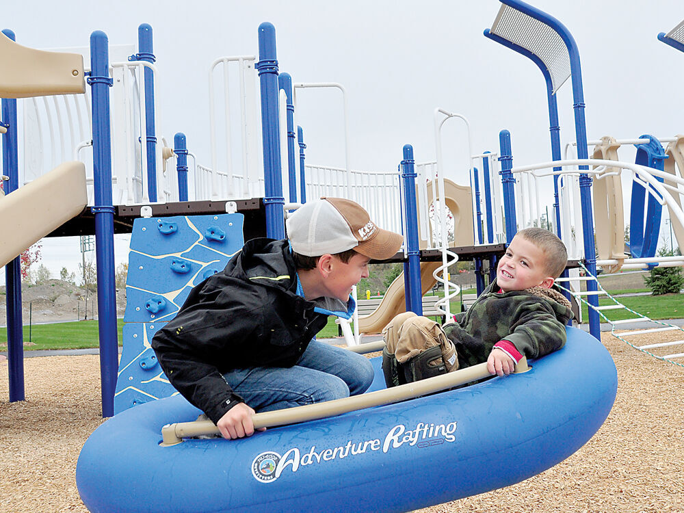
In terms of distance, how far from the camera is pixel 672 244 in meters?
13.4

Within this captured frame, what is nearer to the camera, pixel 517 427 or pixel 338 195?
pixel 517 427

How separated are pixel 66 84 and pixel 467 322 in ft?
11.3

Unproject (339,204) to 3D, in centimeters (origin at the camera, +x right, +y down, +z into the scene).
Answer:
(-1, -16, 180)

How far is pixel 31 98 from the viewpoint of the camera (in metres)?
5.40

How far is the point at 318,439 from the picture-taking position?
1.57m

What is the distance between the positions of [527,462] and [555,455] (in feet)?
0.39

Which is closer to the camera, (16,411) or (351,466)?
(351,466)

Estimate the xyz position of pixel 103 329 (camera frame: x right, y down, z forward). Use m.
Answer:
(-1.69, 0.52, 4.17)

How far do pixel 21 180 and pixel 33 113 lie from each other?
63 centimetres

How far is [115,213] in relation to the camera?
4.46 meters

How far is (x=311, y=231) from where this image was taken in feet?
5.78

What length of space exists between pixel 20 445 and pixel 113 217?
1639 millimetres

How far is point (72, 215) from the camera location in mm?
4180

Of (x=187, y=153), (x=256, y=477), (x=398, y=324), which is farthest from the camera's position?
(x=187, y=153)

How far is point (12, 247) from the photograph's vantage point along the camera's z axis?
12.0 ft

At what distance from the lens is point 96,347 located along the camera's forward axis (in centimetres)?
1308

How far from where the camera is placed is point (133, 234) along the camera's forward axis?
162 inches

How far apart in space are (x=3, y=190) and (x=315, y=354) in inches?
165

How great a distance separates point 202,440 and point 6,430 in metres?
3.51

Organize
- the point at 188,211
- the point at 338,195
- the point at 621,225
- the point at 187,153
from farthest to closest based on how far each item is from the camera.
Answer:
the point at 338,195 → the point at 187,153 → the point at 621,225 → the point at 188,211

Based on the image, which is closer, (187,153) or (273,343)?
(273,343)

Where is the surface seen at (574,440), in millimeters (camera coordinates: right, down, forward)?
(705, 556, 1782)
